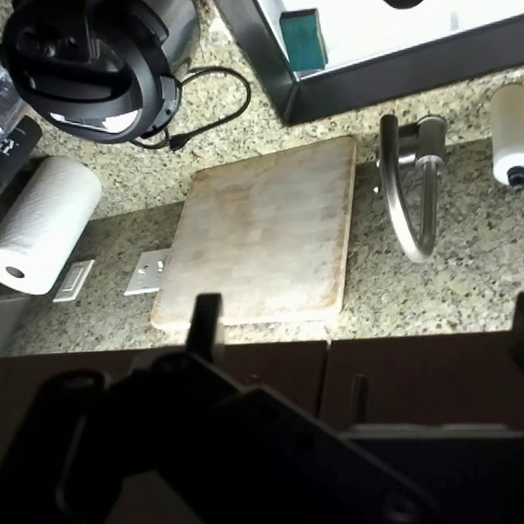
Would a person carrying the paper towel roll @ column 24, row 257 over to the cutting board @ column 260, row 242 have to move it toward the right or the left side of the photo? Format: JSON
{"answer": "right"}

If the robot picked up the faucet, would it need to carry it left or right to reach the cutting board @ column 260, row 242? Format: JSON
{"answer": "left"}

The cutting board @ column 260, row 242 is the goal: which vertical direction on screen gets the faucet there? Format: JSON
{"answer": "down"}

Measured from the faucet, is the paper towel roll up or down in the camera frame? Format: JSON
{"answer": "down"}

